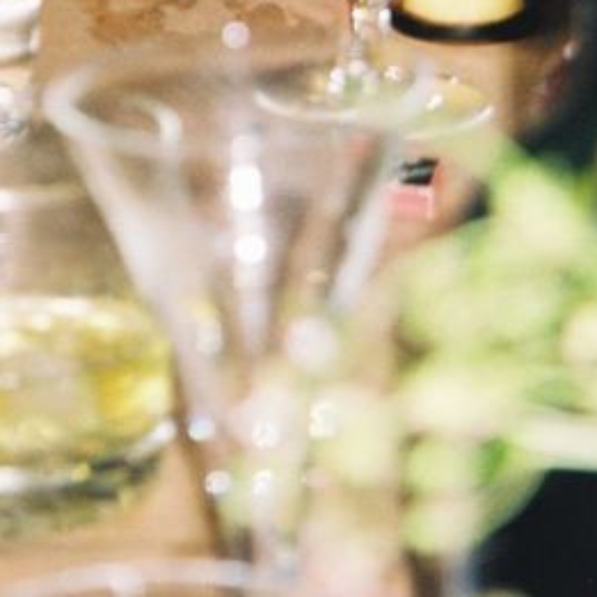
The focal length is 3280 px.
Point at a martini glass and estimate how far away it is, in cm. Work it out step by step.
Location: (236, 245)
Endpoints: (209, 44), (287, 566)
Span in pixels = √((287 − 209)² + (566 − 44)²) = 528 px
True span ≈ 11.4 cm
Depth = focal length × true span / span in pixels = 3280 × 11.4 / 528 = 70.8 cm
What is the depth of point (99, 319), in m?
0.757
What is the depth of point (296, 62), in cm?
75.3
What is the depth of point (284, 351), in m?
0.716
